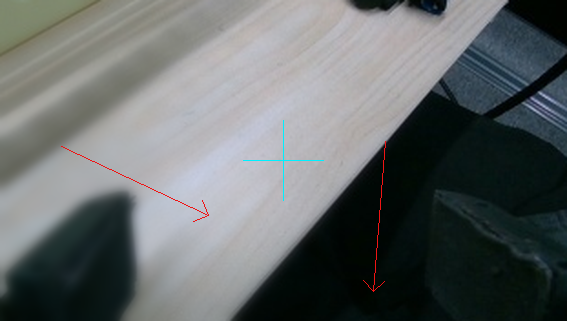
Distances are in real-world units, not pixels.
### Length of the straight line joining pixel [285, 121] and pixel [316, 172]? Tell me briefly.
The Euclidean distance from pixel [285, 121] to pixel [316, 172] measures 2.3 cm.

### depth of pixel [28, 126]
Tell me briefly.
Pixel [28, 126] has a depth from the camera of 12.3 cm.

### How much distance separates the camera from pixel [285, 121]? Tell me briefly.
The distance from the camera to pixel [285, 121] is 14.9 cm.

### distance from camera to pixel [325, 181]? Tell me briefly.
Looking through the camera, pixel [325, 181] is about 13.9 cm away.

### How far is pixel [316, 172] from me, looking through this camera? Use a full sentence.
In this image, the depth of pixel [316, 172] is roughly 14.0 cm.

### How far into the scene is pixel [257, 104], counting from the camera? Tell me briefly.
The range from the camera to pixel [257, 104] is 15.0 cm.

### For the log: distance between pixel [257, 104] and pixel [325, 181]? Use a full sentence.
The actual distance between pixel [257, 104] and pixel [325, 181] is close to 3.8 cm.

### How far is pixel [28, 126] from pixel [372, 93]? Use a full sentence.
Measured point to point, pixel [28, 126] and pixel [372, 93] are 12.7 cm apart.

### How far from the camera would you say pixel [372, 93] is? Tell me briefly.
The distance from the camera to pixel [372, 93] is 16.6 cm.

